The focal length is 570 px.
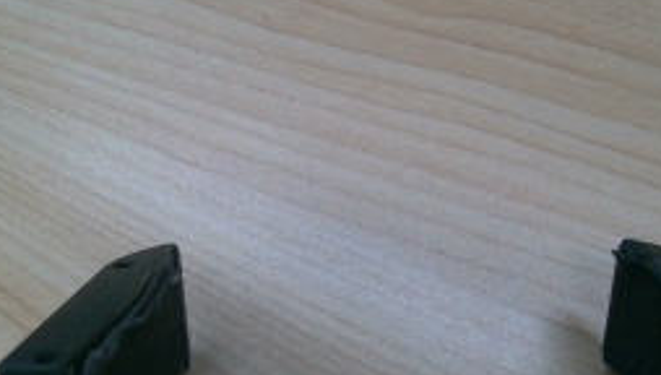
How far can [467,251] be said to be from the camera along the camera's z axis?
4.55 inches

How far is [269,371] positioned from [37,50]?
0.342ft

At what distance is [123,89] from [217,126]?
27 mm

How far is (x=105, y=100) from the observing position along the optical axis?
5.51 inches

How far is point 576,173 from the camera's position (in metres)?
0.12

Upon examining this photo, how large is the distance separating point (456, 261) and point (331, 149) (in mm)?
38

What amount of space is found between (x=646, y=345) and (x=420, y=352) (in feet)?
0.13

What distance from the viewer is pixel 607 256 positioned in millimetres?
114

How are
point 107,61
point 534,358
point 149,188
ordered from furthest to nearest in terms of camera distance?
point 107,61 > point 149,188 > point 534,358

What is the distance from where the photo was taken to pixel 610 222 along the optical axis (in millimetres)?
118

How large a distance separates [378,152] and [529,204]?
0.115 ft

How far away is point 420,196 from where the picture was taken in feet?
0.40

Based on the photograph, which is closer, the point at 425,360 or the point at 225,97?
the point at 425,360

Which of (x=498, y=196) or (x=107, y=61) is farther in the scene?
(x=107, y=61)

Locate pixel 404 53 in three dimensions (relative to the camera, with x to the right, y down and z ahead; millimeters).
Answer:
(19, -34, 146)

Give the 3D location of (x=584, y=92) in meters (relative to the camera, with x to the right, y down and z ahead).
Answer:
(0.062, -0.023, 0.138)

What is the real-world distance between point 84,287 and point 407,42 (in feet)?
0.34

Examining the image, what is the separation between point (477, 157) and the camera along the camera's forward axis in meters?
0.13

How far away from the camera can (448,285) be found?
4.39 inches

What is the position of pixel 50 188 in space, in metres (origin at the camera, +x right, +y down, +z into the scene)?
(-0.062, 0.000, 0.127)

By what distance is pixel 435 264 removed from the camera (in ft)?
0.37

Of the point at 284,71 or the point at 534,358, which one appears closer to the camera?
the point at 534,358

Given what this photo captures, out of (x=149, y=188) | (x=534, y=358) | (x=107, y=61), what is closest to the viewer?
(x=534, y=358)
